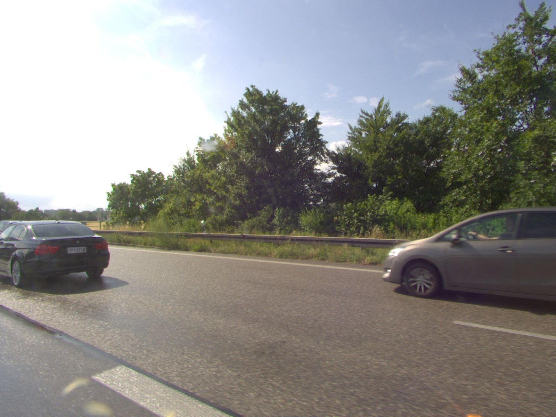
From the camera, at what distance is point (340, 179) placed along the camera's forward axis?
65.7 feet

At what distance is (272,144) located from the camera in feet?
65.5

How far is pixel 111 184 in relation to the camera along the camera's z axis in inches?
1448

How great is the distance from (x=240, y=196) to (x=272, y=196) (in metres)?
2.04

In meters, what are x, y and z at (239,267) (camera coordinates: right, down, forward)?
(-1.15, 1.71, 10.38)

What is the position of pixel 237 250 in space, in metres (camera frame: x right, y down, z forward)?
(-1.74, 1.74, 14.96)

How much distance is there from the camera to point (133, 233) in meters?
20.8

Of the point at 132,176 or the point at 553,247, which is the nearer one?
the point at 553,247

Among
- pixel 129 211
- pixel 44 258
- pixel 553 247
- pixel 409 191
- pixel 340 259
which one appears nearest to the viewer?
pixel 553 247

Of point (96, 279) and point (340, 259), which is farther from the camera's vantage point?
point (340, 259)

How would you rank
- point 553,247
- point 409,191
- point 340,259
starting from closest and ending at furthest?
point 553,247, point 340,259, point 409,191

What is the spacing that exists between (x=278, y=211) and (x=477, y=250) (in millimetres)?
12325

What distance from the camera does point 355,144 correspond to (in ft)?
64.5

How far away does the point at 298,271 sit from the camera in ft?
31.1

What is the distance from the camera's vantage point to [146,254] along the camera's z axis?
1434 cm

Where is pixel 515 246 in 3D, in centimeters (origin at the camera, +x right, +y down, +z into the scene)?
(376, 58, 525)

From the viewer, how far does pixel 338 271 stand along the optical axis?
9.49 metres

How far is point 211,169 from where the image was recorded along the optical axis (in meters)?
23.6

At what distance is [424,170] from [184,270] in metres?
15.8

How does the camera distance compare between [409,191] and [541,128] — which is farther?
[409,191]

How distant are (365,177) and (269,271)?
929 cm

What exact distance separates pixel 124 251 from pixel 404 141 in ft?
47.9

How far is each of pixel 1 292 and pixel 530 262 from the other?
9.82 m
